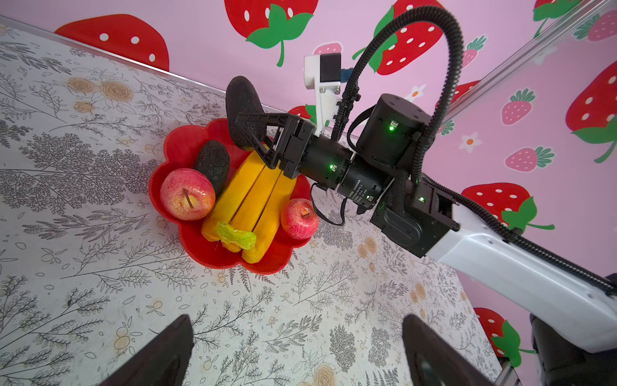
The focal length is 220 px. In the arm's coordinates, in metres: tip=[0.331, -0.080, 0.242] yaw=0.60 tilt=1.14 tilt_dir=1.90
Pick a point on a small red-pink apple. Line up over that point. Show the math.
Small red-pink apple: pixel (187, 190)
Spot straight below the gripper: (200, 351)
Error right in the picture ≈ -0.064 m
Error up in the picture ≈ 0.146 m
Picture right, in the arm's axes = (cos(yaw), sin(yaw)) = (cos(0.60), sin(0.60)) = (0.825, 0.565)
Picture up, in the arm's axes = (-sin(yaw), cos(yaw)) = (-0.565, 0.825)
Move = error right × picture right + error up × picture up = -0.064 × (0.825, 0.565) + 0.146 × (-0.565, 0.825) = (-0.135, 0.084) m
Target = tip + move = (0.331, -0.080) + (-0.135, 0.084) = (0.196, 0.004) m
Distance to move = √((-0.135)² + 0.084²) = 0.159 m
Lined up before moving (within 0.02 m)? 0.159 ≥ 0.02, so no
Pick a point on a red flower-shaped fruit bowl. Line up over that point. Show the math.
Red flower-shaped fruit bowl: pixel (185, 141)
Spot straight below the gripper: (200, 351)
Error right in the picture ≈ -0.089 m
Error up in the picture ≈ 0.245 m
Picture right, in the arm's axes = (cos(yaw), sin(yaw)) = (cos(0.60), sin(0.60)) = (0.825, 0.565)
Picture up, in the arm's axes = (-sin(yaw), cos(yaw)) = (-0.565, 0.825)
Move = error right × picture right + error up × picture up = -0.089 × (0.825, 0.565) + 0.245 × (-0.565, 0.825) = (-0.212, 0.152) m
Target = tip + move = (0.331, -0.080) + (-0.212, 0.152) = (0.119, 0.072) m
Distance to move = √((-0.212)² + 0.152²) = 0.261 m
Lined up before moving (within 0.02 m)? 0.261 ≥ 0.02, so no
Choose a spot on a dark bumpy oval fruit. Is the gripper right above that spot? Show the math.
Dark bumpy oval fruit: pixel (213, 158)
Spot straight below the gripper: (200, 351)
Error right in the picture ≈ -0.047 m, after correcting for the viewing angle (in raw pixels, the point is right of the landing spot)
Error up in the picture ≈ 0.226 m
Picture right, in the arm's axes = (cos(yaw), sin(yaw)) = (cos(0.60), sin(0.60)) = (0.825, 0.565)
Picture up, in the arm's axes = (-sin(yaw), cos(yaw)) = (-0.565, 0.825)
Move = error right × picture right + error up × picture up = -0.047 × (0.825, 0.565) + 0.226 × (-0.565, 0.825) = (-0.166, 0.160) m
Target = tip + move = (0.331, -0.080) + (-0.166, 0.160) = (0.165, 0.080) m
Distance to move = √((-0.166)² + 0.160²) = 0.231 m
Lined up (within 0.02 m)? 0.231 ≥ 0.02, so no
